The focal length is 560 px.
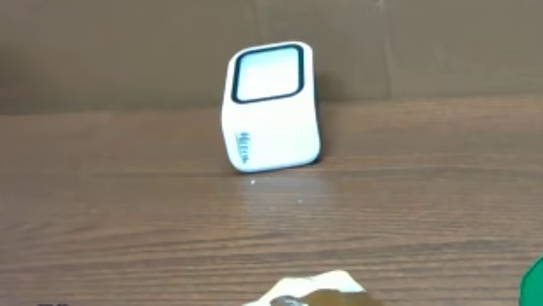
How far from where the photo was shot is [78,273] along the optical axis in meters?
0.468

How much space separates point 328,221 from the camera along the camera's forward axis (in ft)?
1.479

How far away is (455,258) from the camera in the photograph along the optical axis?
1.233 feet

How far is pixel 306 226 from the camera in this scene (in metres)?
0.453

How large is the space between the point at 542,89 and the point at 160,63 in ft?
1.528

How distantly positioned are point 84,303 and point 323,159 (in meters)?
0.240

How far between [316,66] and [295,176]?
0.181 metres

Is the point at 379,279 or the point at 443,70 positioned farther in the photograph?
the point at 443,70

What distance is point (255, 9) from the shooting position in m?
0.652

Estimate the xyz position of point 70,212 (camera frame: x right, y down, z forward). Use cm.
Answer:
(-18.7, 5.6, 56.4)

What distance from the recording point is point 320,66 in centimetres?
65.5

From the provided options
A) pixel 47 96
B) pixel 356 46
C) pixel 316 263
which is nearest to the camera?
pixel 316 263

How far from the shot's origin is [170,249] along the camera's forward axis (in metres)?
0.468

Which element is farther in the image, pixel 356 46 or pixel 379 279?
pixel 356 46

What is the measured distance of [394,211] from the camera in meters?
0.441

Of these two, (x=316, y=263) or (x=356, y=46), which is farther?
(x=356, y=46)

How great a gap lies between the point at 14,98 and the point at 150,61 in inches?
10.17

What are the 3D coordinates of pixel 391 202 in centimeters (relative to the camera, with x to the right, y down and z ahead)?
(9.9, 4.0, 45.5)

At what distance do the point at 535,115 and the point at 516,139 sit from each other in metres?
0.057

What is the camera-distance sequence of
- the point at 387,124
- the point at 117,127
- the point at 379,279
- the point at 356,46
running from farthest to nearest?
the point at 117,127 → the point at 356,46 → the point at 387,124 → the point at 379,279

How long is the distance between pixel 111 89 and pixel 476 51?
48.6cm

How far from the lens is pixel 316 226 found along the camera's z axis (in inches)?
17.71

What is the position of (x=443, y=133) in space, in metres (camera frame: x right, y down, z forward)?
(0.170, -0.020, 0.539)
